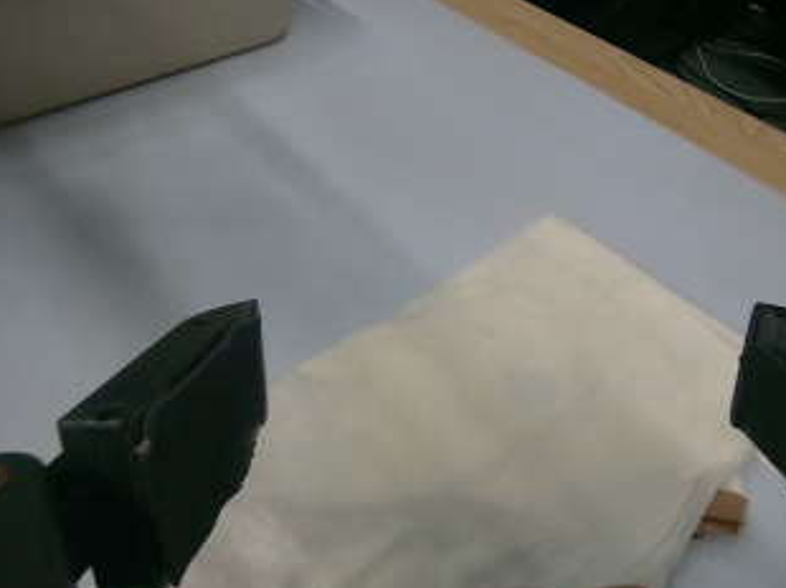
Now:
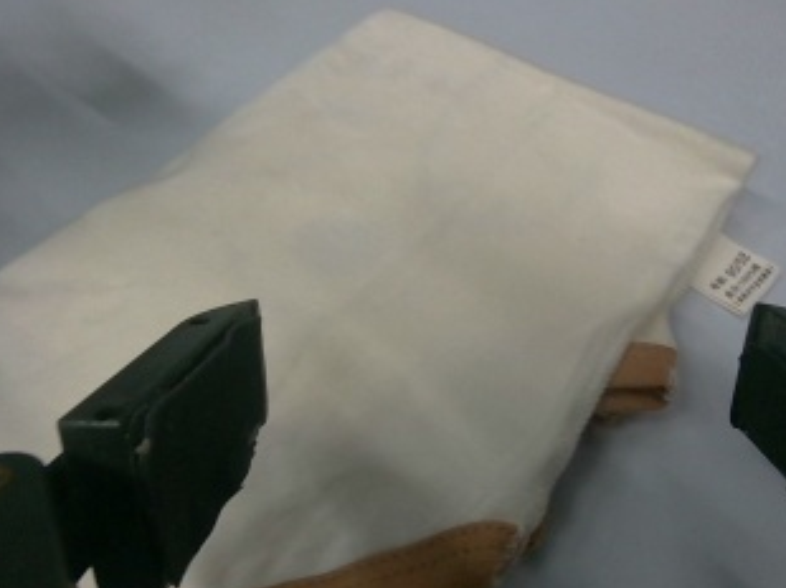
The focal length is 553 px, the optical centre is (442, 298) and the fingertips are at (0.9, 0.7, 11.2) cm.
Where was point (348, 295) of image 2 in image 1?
[536, 424]
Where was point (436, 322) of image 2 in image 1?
[594, 453]
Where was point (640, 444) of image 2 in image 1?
[720, 558]
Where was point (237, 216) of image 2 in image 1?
[459, 354]
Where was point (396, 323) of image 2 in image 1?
[568, 449]
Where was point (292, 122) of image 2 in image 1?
[493, 291]
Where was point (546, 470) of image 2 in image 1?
[669, 559]
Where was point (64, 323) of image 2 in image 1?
[347, 409]
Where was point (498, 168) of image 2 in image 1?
[631, 351]
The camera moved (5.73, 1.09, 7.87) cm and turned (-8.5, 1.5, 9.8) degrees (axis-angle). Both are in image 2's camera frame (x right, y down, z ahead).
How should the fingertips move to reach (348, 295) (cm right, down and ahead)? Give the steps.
Match in image 1: (536, 424)
Lens distortion: small
With the camera's turn undone = (536, 424) rotated by (8.5, -1.5, -9.8) degrees = (532, 324)
Shift in x = 532 - 348 = 184 px
Pixels from centre = 532 - 442 = 90 px
Depth = (focal length * move right - pixels from centre * move ahead) / shift = (553 * 5.73 - 90 * 7.87) / 184 = (3168.69 - 708.3) / 184 = 2460.39 / 184 = 13.4 cm
Right of the camera = (x - centre x) * depth / focal length = (348 - 442) * 13.4 / 553 = -2.3 cm
Down from the camera = (y - centre y) * depth / focal length = (295 - 298) * 13.4 / 553 = -0.1 cm
From the fingertips = (right, down, depth) - fingertips = (-2.3, -0.1, 13.4) - (0.9, 0.7, 11.2) = (-3.2, -0.8, 2.2) cm
Between the fingers? no
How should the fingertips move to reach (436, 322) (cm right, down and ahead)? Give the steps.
Match in image 1: (594, 453)
Lens distortion: small
With the camera's turn undone = (594, 453) rotated by (8.5, -1.5, -9.8) degrees = (591, 341)
Shift in x = 591 - 436 = 155 px
Pixels from centre = 591 - 442 = 149 px
Depth = (focal length * move right - pixels from centre * move ahead) / shift = (553 * 5.73 - 149 * 7.87) / 155 = (3168.69 - 1172.63) / 155 = 1996.06 / 155 = 12.9 cm
Right of the camera = (x - centre x) * depth / focal length = (436 - 442) * 12.9 / 553 = -0.1 cm
Down from the camera = (y - centre y) * depth / focal length = (322 - 298) * 12.9 / 553 = 0.6 cm
From the fingertips = (right, down, depth) - fingertips = (-0.1, 0.6, 12.9) - (0.9, 0.7, 11.2) = (-1.0, -0.1, 1.7) cm
Between the fingers? no
